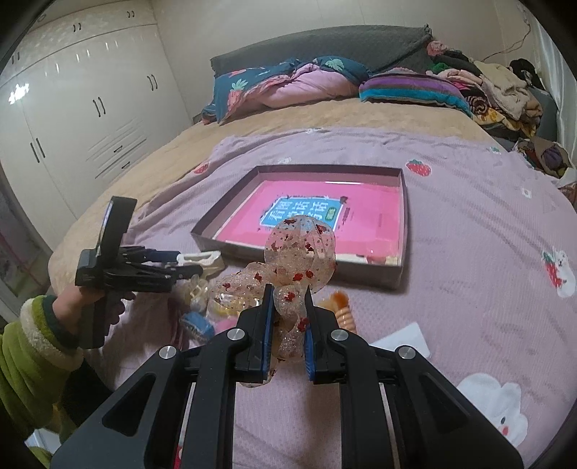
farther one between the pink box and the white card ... the pink box
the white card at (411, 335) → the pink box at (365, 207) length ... 219 mm
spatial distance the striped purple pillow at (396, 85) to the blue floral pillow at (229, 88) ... 982 mm
